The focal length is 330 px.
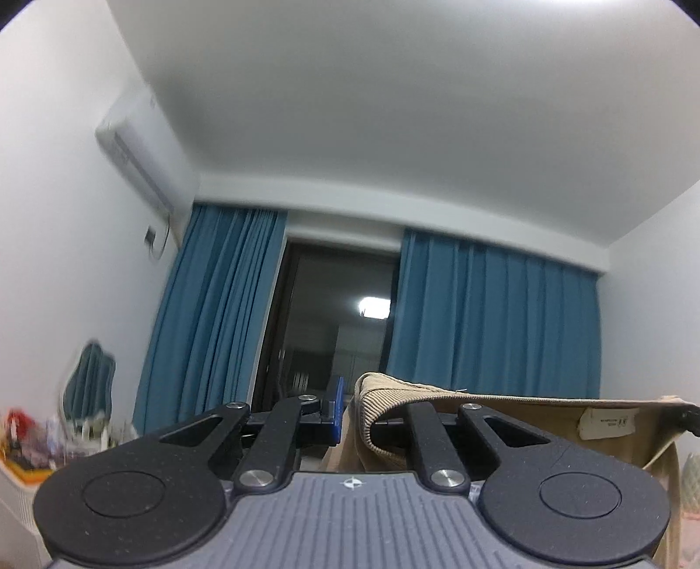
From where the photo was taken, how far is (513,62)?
93.9 centimetres

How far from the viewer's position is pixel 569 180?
4.884 feet

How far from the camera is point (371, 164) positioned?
5.813ft

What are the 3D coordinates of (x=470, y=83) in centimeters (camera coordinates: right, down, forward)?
(50.9, -95.9, 111.0)

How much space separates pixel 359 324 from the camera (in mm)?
2133

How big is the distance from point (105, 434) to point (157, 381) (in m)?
0.561

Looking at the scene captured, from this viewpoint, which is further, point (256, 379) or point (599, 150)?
point (256, 379)

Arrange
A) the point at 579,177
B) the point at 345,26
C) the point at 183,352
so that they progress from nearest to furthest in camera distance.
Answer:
the point at 345,26, the point at 579,177, the point at 183,352

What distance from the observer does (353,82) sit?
4.004 ft

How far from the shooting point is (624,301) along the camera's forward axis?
167.3cm

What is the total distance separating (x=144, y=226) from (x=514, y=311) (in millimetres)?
2331

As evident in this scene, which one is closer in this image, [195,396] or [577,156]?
[577,156]

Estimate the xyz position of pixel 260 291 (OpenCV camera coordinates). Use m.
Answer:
(-0.564, -0.083, 1.946)

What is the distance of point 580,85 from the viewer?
90.3cm

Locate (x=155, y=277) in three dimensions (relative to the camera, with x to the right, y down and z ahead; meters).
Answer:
(-1.233, -0.172, 1.775)

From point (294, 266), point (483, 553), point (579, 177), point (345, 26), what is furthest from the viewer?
point (294, 266)

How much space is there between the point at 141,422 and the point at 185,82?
195.6cm

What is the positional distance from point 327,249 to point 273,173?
0.652 meters

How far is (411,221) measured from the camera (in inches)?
76.15

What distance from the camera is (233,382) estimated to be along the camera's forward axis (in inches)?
69.69

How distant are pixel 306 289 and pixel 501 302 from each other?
129.6 centimetres

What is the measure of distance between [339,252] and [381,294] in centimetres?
42.4

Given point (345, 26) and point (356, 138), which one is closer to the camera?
point (345, 26)
